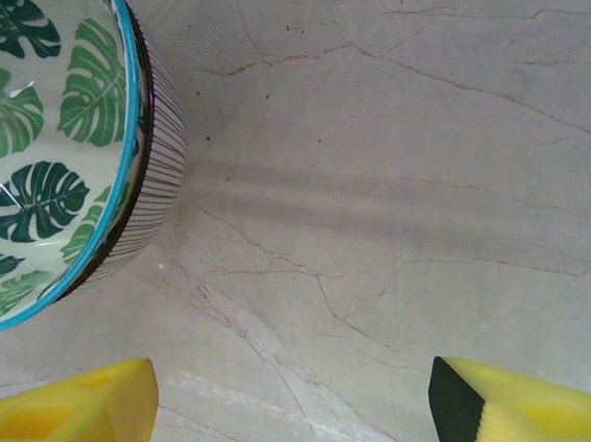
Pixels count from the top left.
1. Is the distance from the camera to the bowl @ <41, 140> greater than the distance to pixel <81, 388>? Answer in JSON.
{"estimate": true}
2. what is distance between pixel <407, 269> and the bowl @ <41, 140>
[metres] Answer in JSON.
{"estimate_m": 0.151}
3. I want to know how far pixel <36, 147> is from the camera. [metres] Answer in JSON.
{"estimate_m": 0.163}
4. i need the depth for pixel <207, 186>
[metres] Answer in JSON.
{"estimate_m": 0.167}
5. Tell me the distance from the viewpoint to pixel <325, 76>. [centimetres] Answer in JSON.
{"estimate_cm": 15.4}
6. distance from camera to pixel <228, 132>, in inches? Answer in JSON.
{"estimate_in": 6.5}
